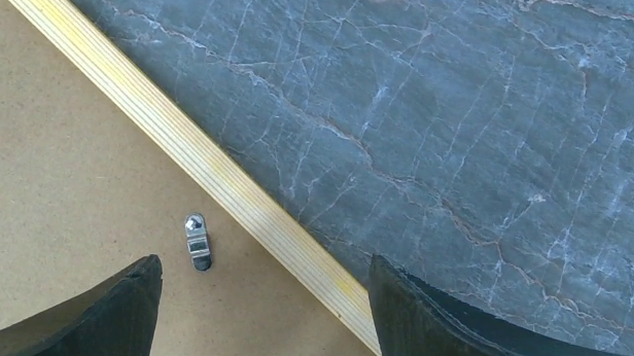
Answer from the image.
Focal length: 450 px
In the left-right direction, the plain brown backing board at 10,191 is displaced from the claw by 10.1 centimetres left.
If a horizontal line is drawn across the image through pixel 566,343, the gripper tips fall above it.
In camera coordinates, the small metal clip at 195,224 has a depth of 17.6 centimetres.
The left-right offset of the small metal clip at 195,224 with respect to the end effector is 2.8 centimetres left.
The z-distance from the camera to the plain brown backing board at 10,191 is 17.5 centimetres.
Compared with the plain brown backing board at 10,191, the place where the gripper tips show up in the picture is lower.
